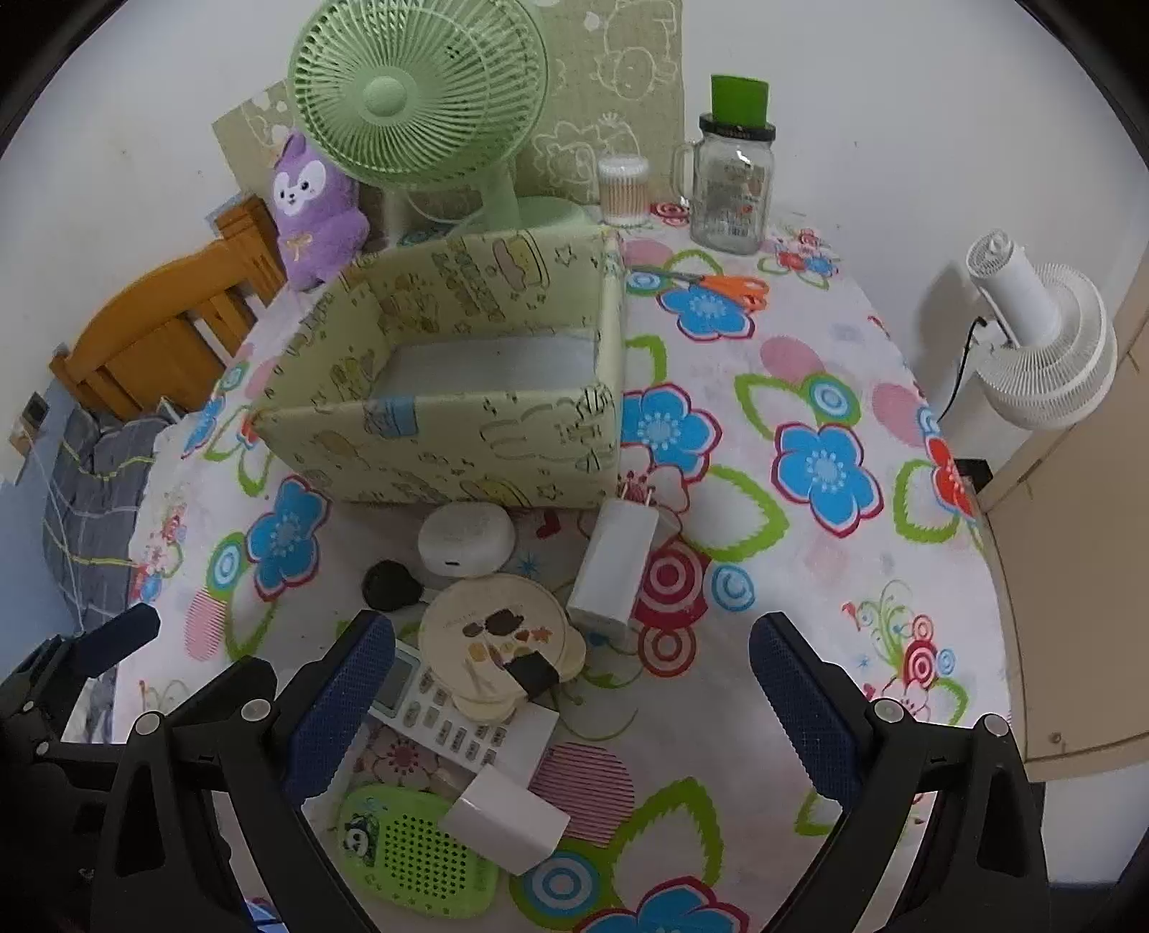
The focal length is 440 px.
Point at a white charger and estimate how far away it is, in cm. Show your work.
Location: (604, 594)
Edge pixels: (583, 557), (643, 574)
Size in the image = sqrt((643 - 583)**2 + (574 - 557)**2) = 62 px
True size ~ 2.7 cm
Distance = focal length * true size / size in the image = 440 * 2.7 / 62 = 19.2 cm
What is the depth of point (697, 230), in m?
0.379
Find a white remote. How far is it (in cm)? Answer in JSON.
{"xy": [413, 704], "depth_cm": 19.0}
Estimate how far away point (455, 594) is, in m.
0.221
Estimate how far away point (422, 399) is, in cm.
17.7
